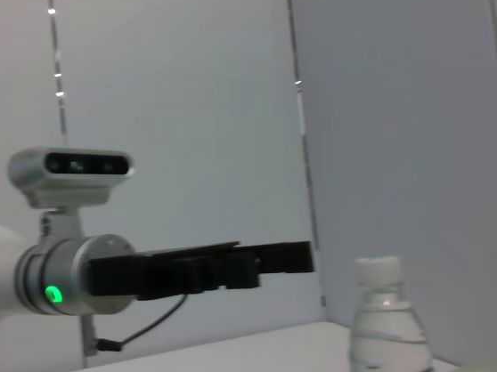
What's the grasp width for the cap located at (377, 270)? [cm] About 2.0 cm across.
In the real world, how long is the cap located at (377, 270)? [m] 0.029 m, roughly.
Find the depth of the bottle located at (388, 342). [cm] Around 37.8 cm.
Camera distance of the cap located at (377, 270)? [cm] The camera is 38.7 cm from the cap located at (377, 270).
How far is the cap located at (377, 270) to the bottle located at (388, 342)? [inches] I'd say 1.9 in.
